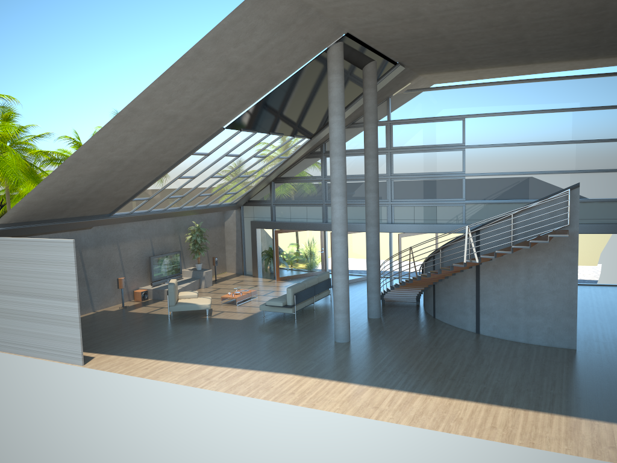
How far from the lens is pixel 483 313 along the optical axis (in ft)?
42.3

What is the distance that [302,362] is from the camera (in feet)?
37.5

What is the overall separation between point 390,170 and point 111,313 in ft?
33.0

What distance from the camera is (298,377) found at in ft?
34.7

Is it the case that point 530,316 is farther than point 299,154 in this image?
No

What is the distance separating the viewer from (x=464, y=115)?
1704 centimetres

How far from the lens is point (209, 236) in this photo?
21.8 metres

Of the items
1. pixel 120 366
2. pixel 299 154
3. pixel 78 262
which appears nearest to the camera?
pixel 120 366

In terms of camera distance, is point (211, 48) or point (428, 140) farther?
point (428, 140)

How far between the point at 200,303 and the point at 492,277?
8.06 meters

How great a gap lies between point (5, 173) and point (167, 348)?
8519 mm

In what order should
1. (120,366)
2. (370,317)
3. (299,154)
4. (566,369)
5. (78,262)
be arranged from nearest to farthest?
(566,369)
(120,366)
(370,317)
(78,262)
(299,154)

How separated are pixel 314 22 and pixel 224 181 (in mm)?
8054

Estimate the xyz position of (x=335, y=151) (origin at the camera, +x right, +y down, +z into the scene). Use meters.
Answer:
(0.62, -1.83, 12.26)

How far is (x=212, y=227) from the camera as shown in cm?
2196

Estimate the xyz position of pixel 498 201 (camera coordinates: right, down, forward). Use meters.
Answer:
(6.04, -0.95, 16.96)

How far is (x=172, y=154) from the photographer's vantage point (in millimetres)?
13553

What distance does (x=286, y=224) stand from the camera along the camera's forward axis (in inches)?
799

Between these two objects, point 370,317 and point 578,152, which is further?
point 578,152

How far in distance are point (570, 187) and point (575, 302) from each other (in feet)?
8.19

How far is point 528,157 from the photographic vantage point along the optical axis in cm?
1661

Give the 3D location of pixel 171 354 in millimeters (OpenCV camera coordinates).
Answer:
(-3138, 2807, 12234)

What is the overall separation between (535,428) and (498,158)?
1053 centimetres
